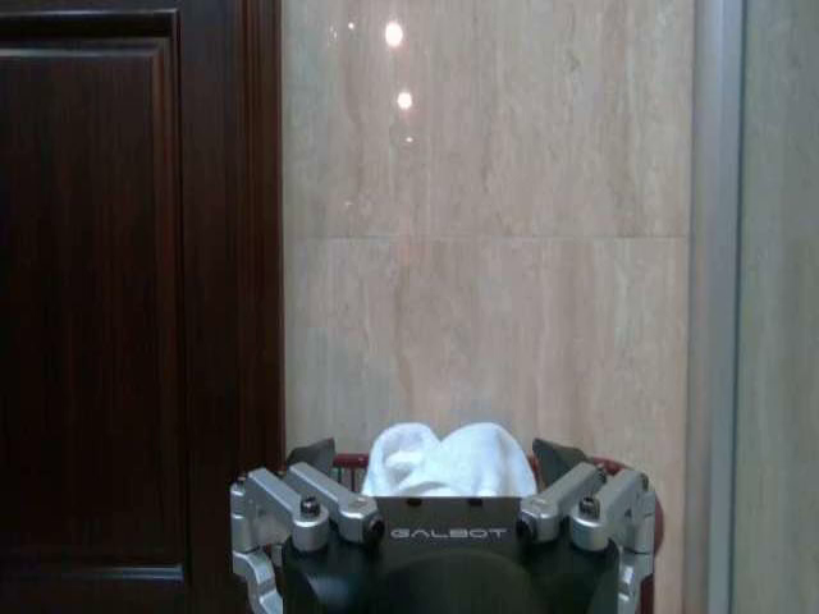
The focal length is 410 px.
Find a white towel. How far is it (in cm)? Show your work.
Position in the image: (447, 462)
Endpoints: (370, 458), (526, 460)
Span in pixels = √((526 - 370)² + (460 - 458)²) = 156 px
Actual span ≈ 16.5 cm
Depth = focal length × actual span / span in pixels = 410 × 16.5 / 156 = 43.4 cm
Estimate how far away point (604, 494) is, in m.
0.14
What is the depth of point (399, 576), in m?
0.11
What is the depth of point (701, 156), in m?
0.50
